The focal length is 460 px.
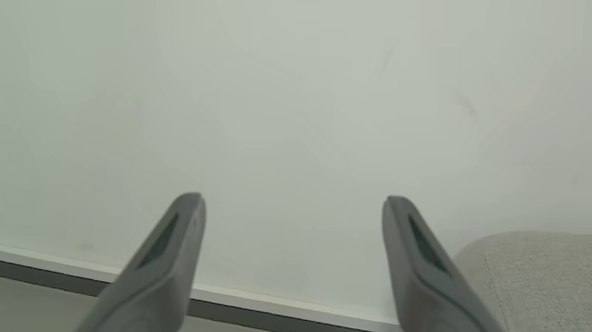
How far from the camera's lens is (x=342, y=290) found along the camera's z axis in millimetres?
704

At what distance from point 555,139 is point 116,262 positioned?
69.0cm

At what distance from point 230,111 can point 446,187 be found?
31.2 centimetres

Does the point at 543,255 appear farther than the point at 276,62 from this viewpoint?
No

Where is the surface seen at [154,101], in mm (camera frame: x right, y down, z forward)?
(-200, -91, 636)

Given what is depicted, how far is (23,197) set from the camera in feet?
2.443

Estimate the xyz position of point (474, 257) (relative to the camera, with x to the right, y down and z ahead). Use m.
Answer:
(0.186, 0.096, 0.466)

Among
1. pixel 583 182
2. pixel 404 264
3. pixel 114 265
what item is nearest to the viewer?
pixel 404 264

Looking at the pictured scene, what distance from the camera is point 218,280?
740mm

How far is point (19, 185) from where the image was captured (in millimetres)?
735

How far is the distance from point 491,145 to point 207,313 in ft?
1.732

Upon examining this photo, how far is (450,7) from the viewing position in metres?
0.524

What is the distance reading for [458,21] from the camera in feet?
1.732

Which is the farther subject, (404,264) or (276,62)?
(276,62)

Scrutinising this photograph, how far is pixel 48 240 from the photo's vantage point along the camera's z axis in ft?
2.529

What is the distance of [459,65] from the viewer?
54.6 cm

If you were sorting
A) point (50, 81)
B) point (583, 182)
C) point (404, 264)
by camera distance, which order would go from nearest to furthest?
point (404, 264), point (583, 182), point (50, 81)

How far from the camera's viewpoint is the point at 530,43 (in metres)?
0.523

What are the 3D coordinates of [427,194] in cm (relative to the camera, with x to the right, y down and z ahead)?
(18.0, 3.9, 61.7)

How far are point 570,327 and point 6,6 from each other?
756 mm

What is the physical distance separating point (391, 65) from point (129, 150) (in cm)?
39.7

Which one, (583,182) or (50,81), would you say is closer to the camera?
(583,182)
